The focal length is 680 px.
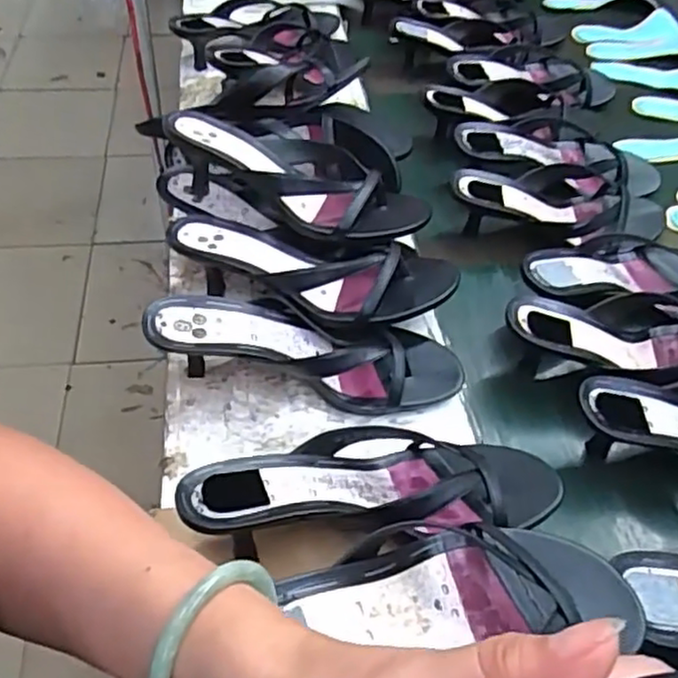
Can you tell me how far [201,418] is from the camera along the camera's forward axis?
51.7cm

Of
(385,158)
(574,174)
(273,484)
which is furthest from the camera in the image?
(574,174)

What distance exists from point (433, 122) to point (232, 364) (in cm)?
45.8

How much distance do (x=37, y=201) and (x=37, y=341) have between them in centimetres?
51.9

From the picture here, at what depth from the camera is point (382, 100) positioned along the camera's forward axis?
35.29 inches

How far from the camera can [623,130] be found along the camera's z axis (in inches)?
34.69

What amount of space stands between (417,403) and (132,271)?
50.62 inches

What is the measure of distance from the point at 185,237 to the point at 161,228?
123.4 centimetres

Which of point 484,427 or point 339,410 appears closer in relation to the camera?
point 339,410

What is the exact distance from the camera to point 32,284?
1.61m

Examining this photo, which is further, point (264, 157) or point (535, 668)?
point (264, 157)

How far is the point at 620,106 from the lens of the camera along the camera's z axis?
921mm

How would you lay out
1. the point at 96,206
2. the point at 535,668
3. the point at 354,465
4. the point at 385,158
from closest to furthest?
the point at 535,668 < the point at 354,465 < the point at 385,158 < the point at 96,206

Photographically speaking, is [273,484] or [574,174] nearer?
[273,484]

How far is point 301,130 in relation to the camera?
0.65 m

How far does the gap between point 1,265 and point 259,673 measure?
5.468 ft

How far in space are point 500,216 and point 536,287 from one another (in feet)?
0.40

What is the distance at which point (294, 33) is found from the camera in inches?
34.27

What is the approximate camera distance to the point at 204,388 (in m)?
0.53

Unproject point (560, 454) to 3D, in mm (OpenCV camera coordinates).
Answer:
(179, 93, 560)

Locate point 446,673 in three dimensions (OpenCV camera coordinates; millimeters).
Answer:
(27, 85, 179)

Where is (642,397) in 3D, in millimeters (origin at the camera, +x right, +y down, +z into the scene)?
(229, 43, 522)

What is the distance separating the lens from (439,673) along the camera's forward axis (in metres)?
0.18
